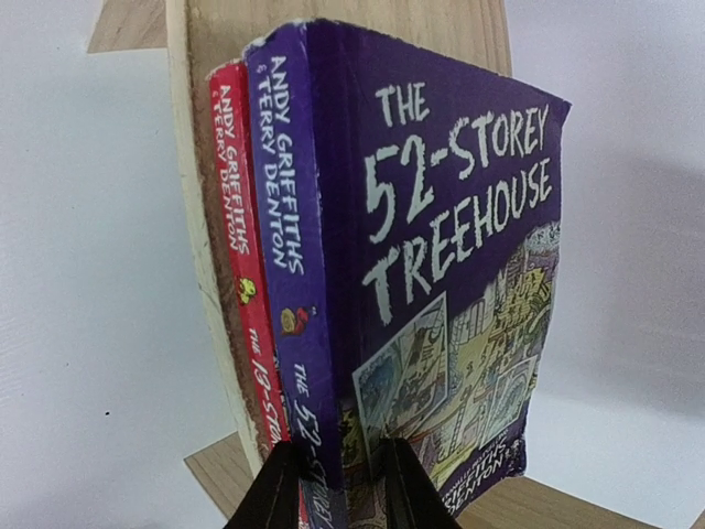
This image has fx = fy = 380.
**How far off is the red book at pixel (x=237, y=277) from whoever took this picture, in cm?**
9.3 cm.

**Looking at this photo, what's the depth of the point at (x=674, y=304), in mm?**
276 mm.

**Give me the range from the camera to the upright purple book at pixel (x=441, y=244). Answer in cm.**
9.1 cm.

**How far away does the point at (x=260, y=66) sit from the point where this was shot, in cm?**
6.3 cm.

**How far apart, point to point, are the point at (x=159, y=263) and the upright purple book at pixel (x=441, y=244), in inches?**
10.2 in.

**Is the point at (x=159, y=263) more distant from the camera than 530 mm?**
No.

